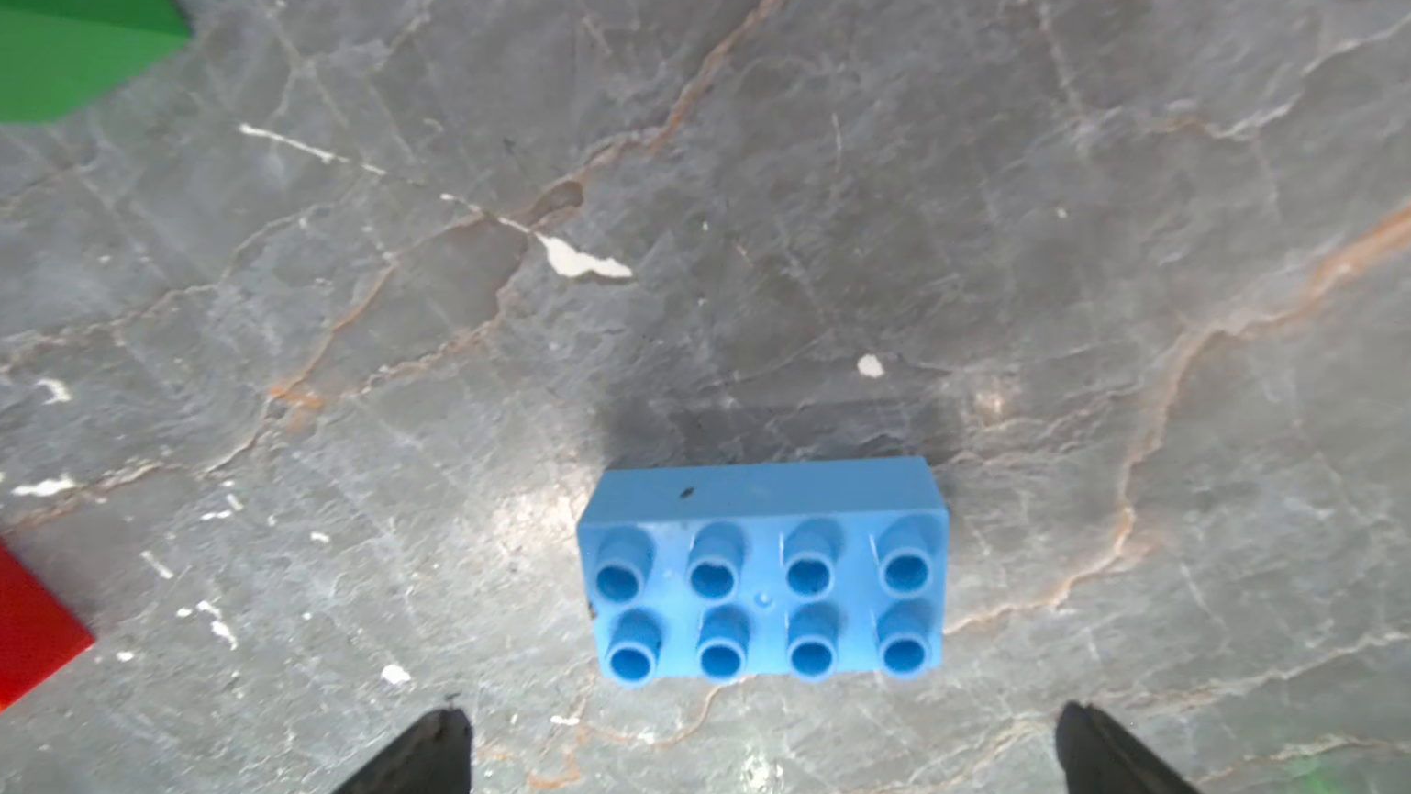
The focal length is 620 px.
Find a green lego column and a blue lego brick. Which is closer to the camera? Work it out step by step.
Green lego column: pixel (42, 15), depth: about 7.8 cm
Blue lego brick: pixel (751, 569), depth: about 10.4 cm
Compare the depths: 7.8 < 10.4
Closer: green lego column
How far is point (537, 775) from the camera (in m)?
0.152
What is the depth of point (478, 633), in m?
0.137
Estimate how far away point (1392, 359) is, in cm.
11.1
